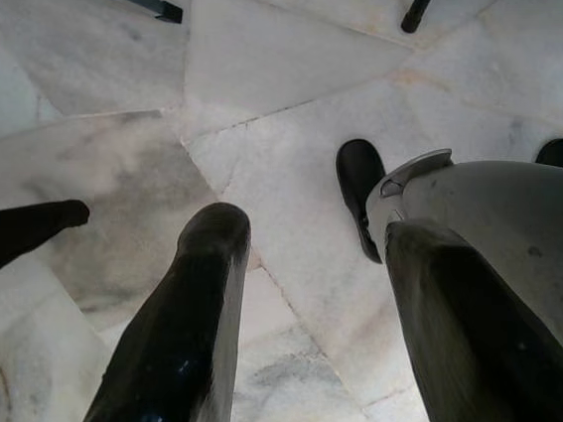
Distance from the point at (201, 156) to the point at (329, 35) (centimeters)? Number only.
26.3
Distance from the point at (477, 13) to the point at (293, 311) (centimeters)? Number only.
51.7
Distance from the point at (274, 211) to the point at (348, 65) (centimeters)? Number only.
24.3
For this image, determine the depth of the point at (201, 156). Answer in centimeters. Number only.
62.7
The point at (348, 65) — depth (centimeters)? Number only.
58.6
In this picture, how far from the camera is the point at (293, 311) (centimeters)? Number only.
64.5
